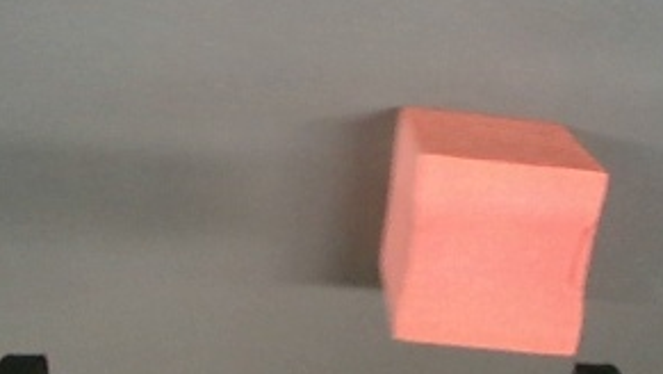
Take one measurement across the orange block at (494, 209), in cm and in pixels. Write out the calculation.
Actual span: about 7.6 cm
Edges: (479, 346), (505, 120)
Span in the image = sqrt((505 - 479)^2 + (346 - 120)^2) = 227 px
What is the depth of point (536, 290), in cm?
27.3
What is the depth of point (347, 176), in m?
0.33
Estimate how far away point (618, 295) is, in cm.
33.8
